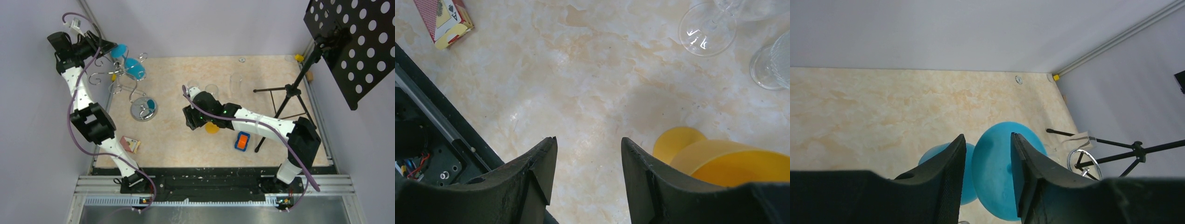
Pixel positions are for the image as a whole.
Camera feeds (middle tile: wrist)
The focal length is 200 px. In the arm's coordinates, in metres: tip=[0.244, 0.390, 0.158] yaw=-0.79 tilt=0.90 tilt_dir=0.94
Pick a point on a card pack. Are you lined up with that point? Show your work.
Card pack: at (443, 21)
Where the gripper would land if lowered vertically: (608, 129)
Offset right in the picture ≈ -0.256 m
Offset up in the picture ≈ 0.166 m
Picture right, in the arm's axes = (cos(yaw), sin(yaw)) = (cos(-0.79), sin(-0.79)) = (0.704, -0.710)
Picture up, in the arm's axes = (-sin(yaw), cos(yaw)) = (0.710, 0.704)
Move = offset right × picture right + offset up × picture up = -0.256 × (0.704, -0.710) + 0.166 × (0.710, 0.704) = (-0.062, 0.299) m
Target = tip + move = (0.244, 0.390) + (-0.062, 0.299) = (0.182, 0.689) m
Length of the move = √((-0.062)² + 0.299²) = 0.305 m
Lined up (within 0.02 m)? 0.305 ≥ 0.02, so no
